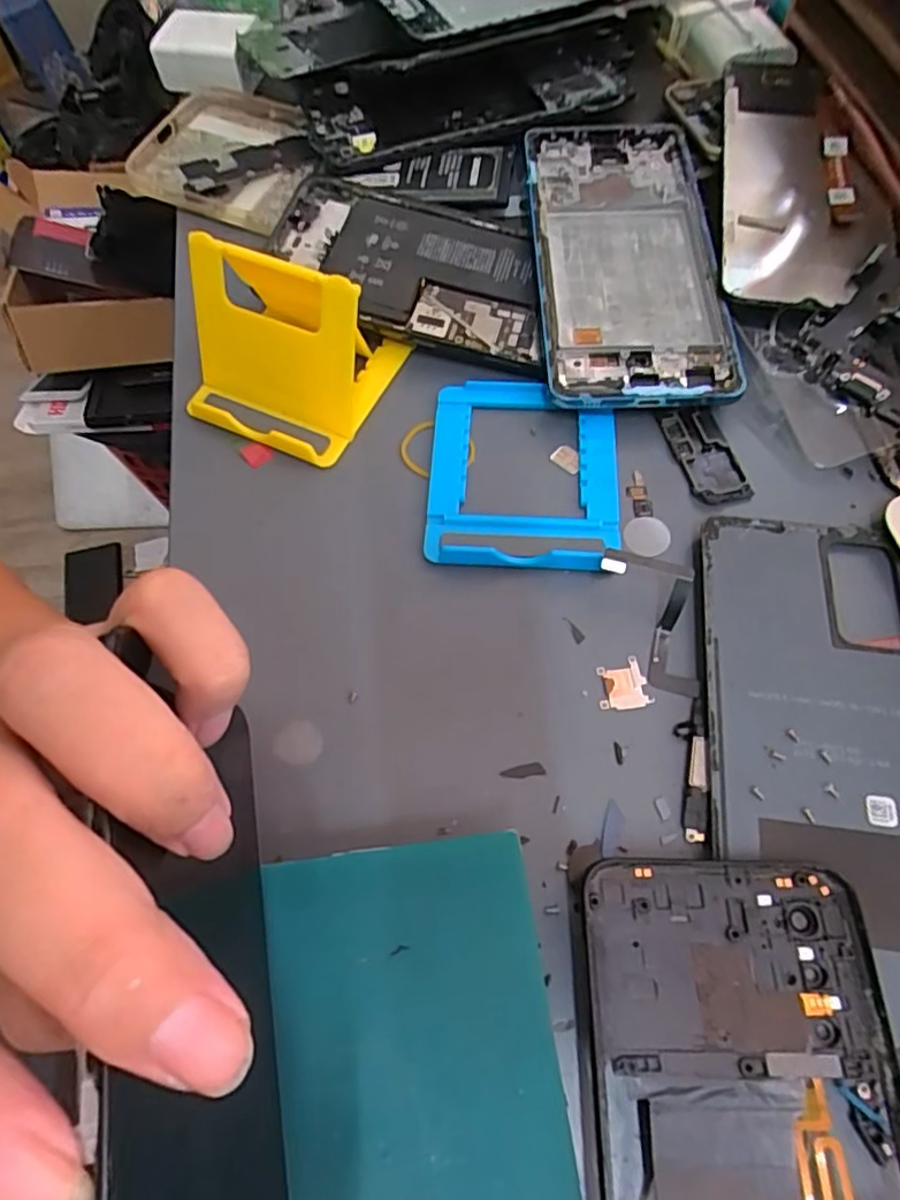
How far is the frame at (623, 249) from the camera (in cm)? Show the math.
Opposite edges: (635, 125), (635, 407)
Actual span: about 12.0 cm
Apparent span = 407 - 125 = 282 px
Focal length: about 660 px
Distance = focal length * actual span / apparent span = 660 * 12.0 / 282 = 28.1 cm
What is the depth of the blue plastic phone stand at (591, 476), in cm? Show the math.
Opposite edges: (428, 476), (618, 476)
Actual span: about 7.2 cm
Apparent span = 618 - 428 = 190 px
Distance = focal length * actual span / apparent span = 660 * 7.2 / 190 = 25.0 cm
